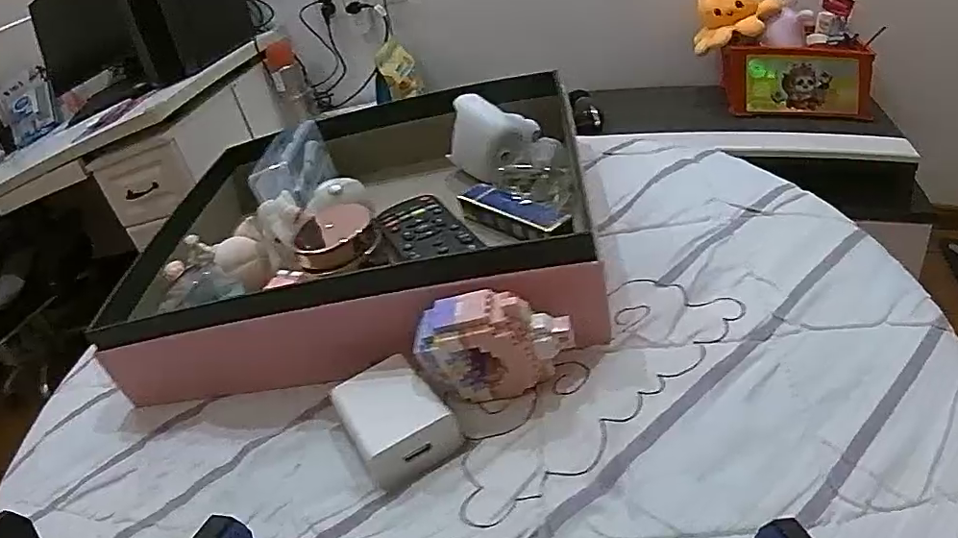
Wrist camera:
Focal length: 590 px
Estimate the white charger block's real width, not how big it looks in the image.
0.040 m
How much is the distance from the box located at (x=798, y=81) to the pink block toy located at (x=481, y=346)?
1.135 m
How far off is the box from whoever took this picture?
1.003 m
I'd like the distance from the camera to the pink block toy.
0.232 m
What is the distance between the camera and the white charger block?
0.232 m
